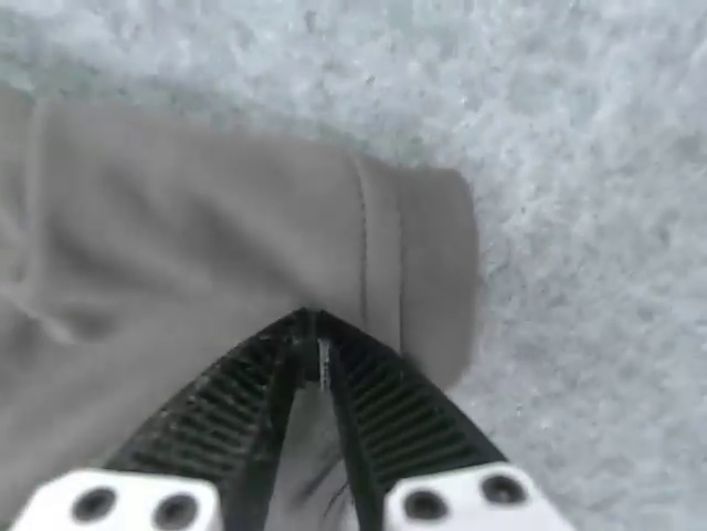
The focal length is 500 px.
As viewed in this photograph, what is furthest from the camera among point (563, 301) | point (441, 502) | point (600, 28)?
point (563, 301)

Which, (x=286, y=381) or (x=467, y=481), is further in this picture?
(x=286, y=381)

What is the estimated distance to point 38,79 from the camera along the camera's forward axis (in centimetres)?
10.2

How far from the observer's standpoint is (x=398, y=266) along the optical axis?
0.375 feet

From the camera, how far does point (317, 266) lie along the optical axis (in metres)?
0.114

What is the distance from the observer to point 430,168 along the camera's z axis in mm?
108

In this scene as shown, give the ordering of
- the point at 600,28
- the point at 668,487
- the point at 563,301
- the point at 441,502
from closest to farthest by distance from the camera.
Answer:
the point at 441,502 < the point at 600,28 < the point at 563,301 < the point at 668,487

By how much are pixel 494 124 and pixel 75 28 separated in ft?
0.280

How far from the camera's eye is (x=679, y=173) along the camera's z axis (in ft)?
0.355

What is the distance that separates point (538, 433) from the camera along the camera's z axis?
13.8cm

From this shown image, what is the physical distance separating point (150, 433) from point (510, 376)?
88 mm

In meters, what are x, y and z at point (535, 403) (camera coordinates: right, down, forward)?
(0.050, 0.038, 0.134)

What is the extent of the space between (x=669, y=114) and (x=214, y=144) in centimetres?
9.4

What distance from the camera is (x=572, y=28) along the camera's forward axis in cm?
9.7

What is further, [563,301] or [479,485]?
[563,301]

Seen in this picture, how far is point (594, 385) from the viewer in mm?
131

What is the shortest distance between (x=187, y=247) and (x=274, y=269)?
20 mm

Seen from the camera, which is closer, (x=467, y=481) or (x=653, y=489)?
(x=467, y=481)

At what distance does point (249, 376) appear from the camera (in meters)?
0.103

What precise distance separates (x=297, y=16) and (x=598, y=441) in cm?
13.2

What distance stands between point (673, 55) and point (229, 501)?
11.5cm

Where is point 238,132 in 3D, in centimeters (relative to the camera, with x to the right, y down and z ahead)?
(-2.3, -2.6, 10.5)

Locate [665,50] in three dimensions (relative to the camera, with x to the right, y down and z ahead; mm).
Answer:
(62, -41, 98)
